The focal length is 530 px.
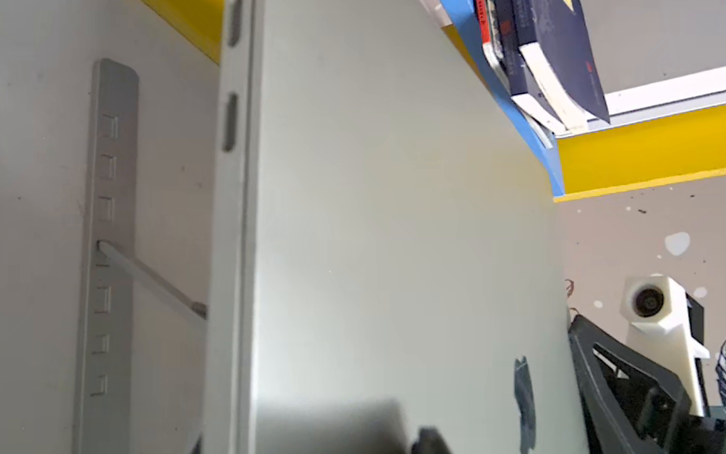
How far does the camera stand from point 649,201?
846mm

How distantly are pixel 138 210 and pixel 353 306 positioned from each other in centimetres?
17.5

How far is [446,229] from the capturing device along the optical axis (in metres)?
0.135

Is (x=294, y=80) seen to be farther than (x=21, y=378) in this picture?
No

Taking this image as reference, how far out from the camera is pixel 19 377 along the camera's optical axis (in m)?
0.184

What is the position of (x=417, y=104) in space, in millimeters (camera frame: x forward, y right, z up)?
(128, 13, 28)

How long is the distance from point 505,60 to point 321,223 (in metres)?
0.215

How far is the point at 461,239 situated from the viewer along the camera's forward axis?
146mm

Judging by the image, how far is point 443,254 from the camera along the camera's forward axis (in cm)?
13.2

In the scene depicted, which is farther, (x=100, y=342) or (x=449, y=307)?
(x=100, y=342)

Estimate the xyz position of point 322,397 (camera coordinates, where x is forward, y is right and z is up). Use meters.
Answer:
(0.083, -0.006, -0.023)

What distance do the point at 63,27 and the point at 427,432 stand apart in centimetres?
20.8

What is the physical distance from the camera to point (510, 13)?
0.265 meters

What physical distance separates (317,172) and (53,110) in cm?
16.8

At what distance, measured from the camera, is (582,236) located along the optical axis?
878mm

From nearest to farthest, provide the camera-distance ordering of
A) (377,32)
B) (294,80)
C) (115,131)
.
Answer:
(294,80), (377,32), (115,131)

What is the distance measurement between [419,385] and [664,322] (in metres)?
0.313

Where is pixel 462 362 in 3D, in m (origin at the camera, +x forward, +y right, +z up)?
(0.138, 0.023, -0.030)

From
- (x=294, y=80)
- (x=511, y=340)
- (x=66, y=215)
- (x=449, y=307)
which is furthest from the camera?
(x=66, y=215)

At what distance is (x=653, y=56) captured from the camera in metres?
0.396

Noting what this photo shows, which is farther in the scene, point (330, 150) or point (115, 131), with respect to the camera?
point (115, 131)

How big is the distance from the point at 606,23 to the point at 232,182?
431 mm

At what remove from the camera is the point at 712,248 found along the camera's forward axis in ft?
2.591
